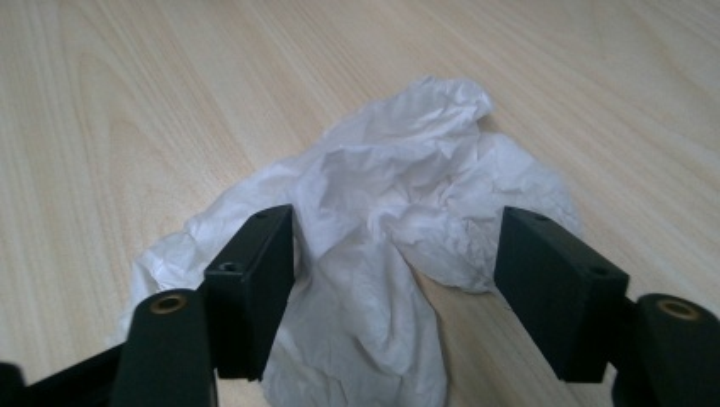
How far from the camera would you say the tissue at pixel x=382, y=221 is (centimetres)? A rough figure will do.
9 centimetres
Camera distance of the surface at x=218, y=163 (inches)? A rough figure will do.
5 inches
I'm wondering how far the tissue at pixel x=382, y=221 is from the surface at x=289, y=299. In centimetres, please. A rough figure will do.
3 centimetres
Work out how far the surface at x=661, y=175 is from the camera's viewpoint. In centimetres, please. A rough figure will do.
11 centimetres
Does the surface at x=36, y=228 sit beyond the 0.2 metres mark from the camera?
no
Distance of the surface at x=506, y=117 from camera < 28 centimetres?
yes
